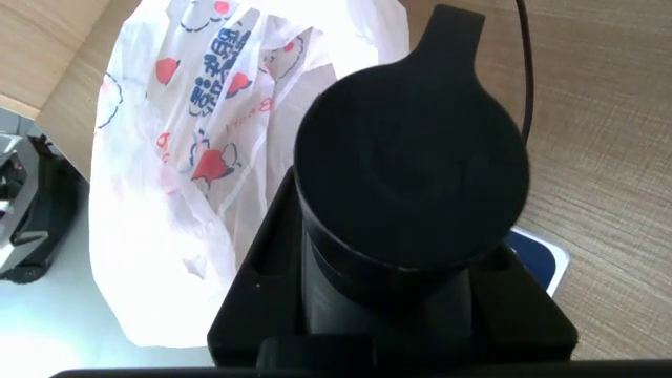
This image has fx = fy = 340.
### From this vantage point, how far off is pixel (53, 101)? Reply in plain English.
The z-distance from the camera to pixel (53, 101) is 56.8 cm.

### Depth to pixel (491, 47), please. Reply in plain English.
From the viewpoint of this photo, pixel (491, 47) is 27.6 cm away.

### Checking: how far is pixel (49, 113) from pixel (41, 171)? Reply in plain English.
The 3D distance between pixel (49, 113) and pixel (41, 171) comes to 119.9 cm.

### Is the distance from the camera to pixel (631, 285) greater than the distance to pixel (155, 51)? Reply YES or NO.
NO

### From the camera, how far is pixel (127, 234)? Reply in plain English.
The depth of pixel (127, 234) is 26.3 cm.

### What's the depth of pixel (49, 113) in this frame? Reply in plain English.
Looking through the camera, pixel (49, 113) is about 56.3 cm away.

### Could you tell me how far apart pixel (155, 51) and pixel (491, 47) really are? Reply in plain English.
The real-world distance between pixel (155, 51) and pixel (491, 47) is approximately 29.6 cm.

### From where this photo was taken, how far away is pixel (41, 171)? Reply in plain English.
From the lens, pixel (41, 171) is about 146.5 cm away.

